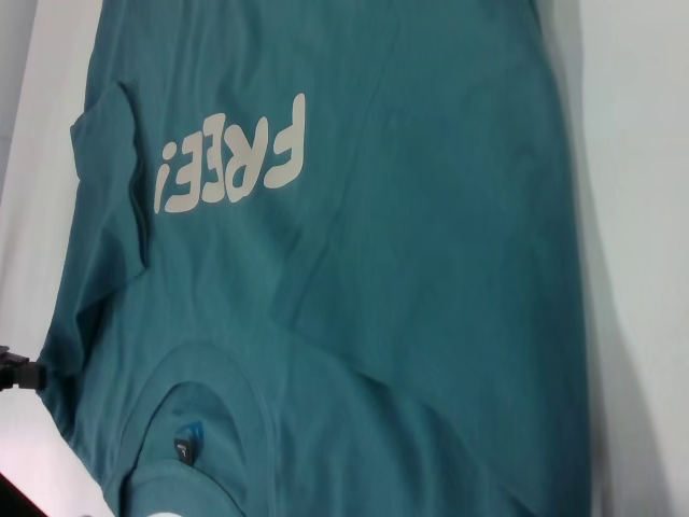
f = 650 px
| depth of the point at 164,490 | 0.399 meters |
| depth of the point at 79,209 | 0.567 meters |
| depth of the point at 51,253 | 0.666 meters |
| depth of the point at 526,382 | 0.216 meters |
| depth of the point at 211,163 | 0.413 meters |
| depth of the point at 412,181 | 0.271 meters |
